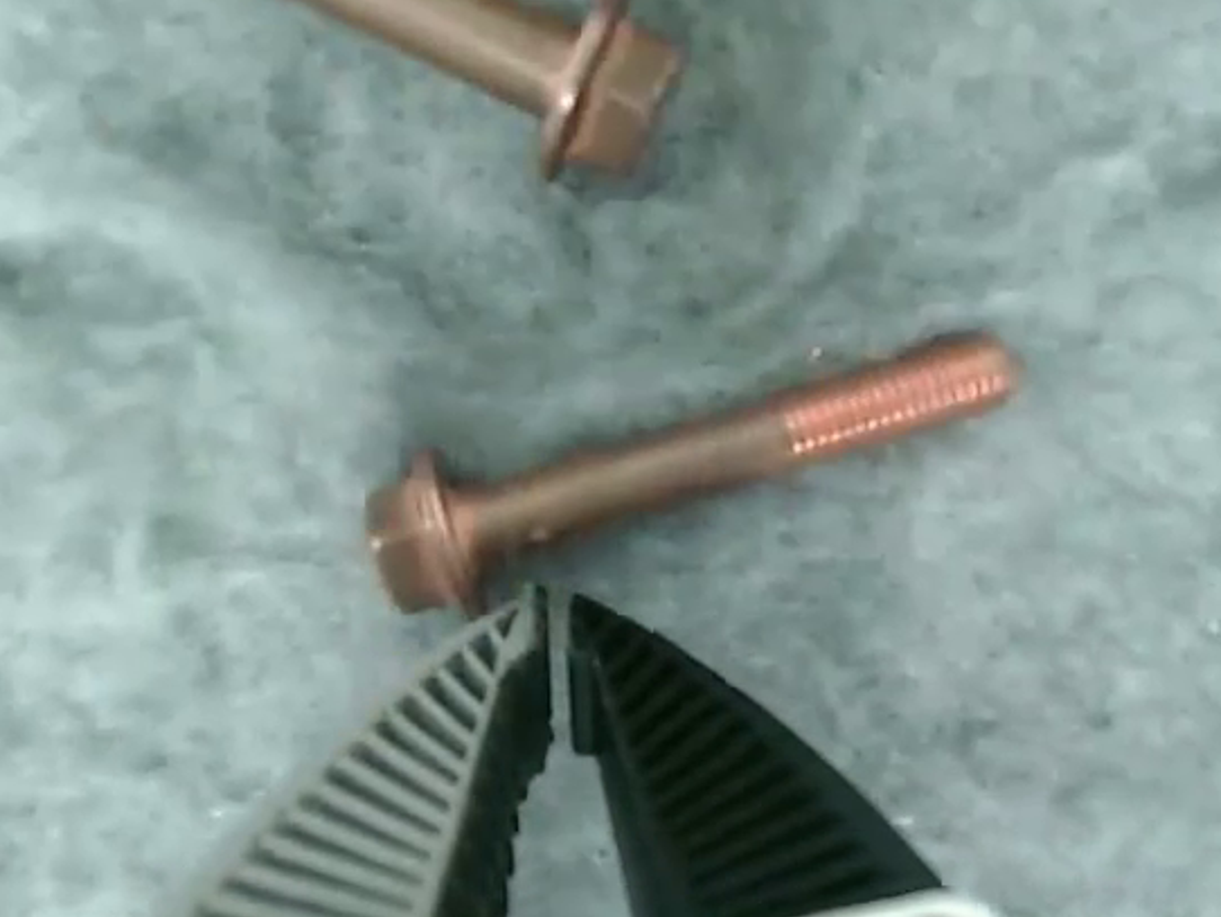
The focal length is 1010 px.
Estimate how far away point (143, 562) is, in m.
0.12
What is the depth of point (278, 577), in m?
0.12
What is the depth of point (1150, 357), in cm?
11.5
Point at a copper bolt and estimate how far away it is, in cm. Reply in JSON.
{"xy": [435, 535], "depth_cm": 11.6}
